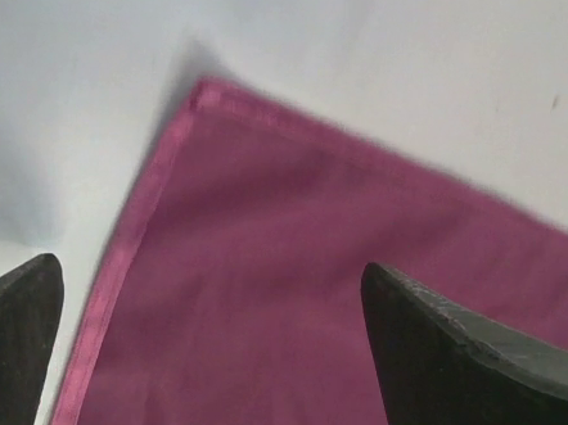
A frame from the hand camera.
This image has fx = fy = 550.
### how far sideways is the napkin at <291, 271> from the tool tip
Right 0.028 m.

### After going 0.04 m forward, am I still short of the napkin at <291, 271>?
No.

